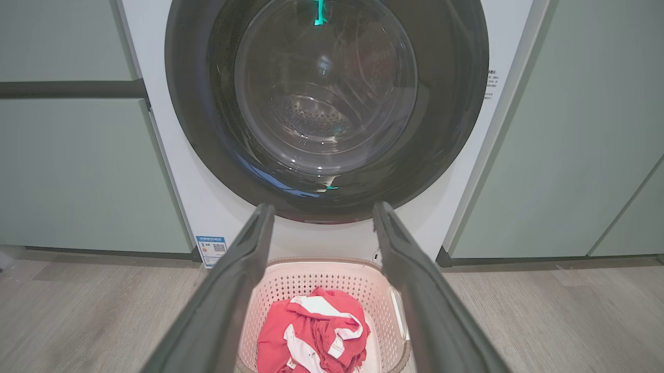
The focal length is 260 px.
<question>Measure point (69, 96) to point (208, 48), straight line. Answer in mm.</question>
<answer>286</answer>
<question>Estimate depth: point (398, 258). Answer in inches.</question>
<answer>3.2</answer>
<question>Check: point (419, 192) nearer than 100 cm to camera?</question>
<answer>Yes</answer>
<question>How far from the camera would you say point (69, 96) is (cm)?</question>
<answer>42.7</answer>
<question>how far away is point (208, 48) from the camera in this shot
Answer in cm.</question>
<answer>37.6</answer>
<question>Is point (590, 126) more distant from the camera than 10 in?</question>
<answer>Yes</answer>
